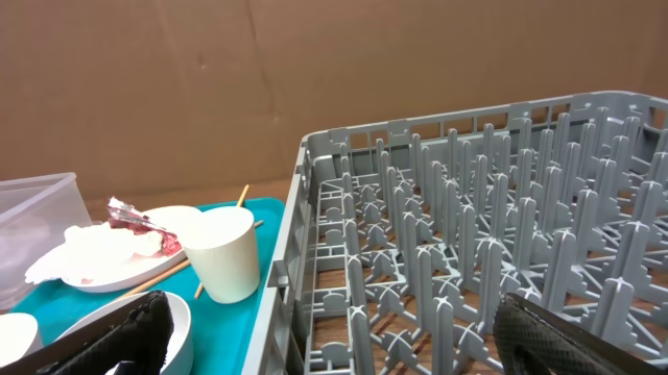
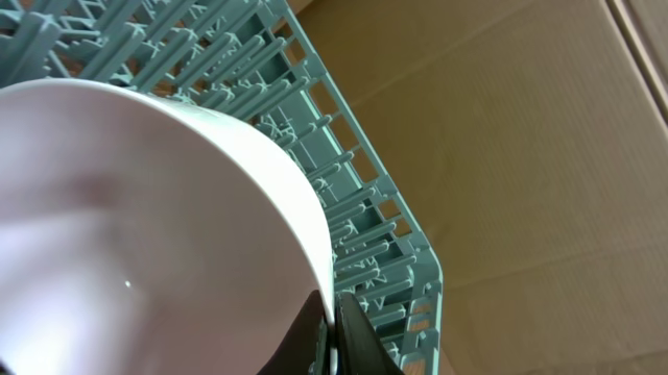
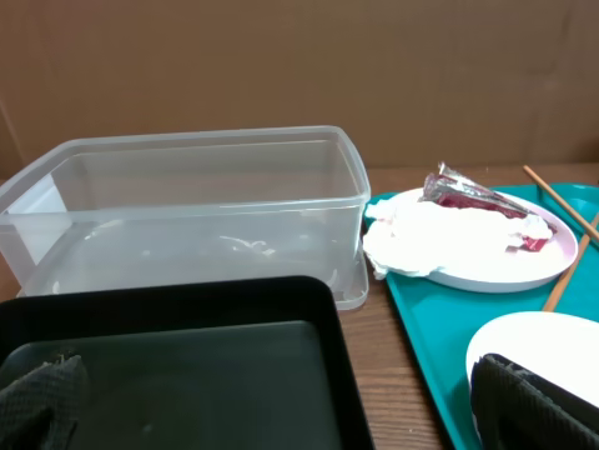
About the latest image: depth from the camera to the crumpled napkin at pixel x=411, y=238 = 14.6 inches.
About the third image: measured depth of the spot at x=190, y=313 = 12.5 inches.
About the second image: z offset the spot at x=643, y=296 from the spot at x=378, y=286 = 3.7 inches.
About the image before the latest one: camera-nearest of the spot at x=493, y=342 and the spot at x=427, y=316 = The spot at x=427, y=316.
